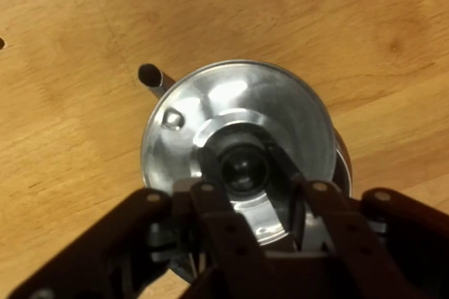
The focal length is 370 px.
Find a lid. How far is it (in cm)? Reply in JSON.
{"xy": [238, 92], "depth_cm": 17.5}
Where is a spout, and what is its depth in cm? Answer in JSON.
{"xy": [153, 78], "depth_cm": 20.2}
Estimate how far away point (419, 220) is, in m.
0.11
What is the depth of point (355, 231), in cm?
9.7
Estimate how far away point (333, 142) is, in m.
0.18
